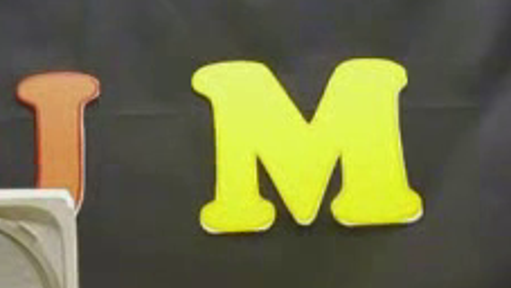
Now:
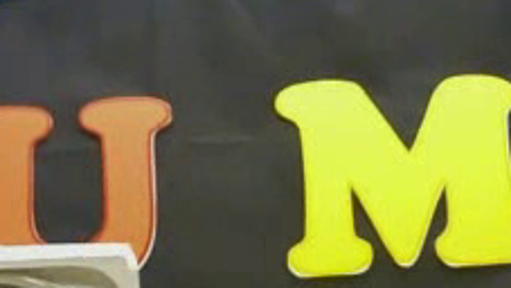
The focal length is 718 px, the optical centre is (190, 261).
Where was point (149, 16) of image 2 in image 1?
[82, 2]
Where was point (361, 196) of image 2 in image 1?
[265, 163]
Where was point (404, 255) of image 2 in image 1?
[303, 214]
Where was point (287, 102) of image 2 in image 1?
[202, 80]
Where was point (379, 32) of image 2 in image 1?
[287, 19]
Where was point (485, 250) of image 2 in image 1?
[375, 212]
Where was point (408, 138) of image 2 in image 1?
[308, 113]
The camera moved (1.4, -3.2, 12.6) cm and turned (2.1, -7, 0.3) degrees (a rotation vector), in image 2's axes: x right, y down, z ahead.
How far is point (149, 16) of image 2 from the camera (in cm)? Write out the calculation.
In image 1: (82, 2)
Lens distortion: too large to triangulate
Depth by eye ≈ 92.3 cm
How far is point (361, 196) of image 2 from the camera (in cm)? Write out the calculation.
In image 1: (265, 163)
Lens distortion: too large to triangulate
Depth by eye ≈ 88.4 cm
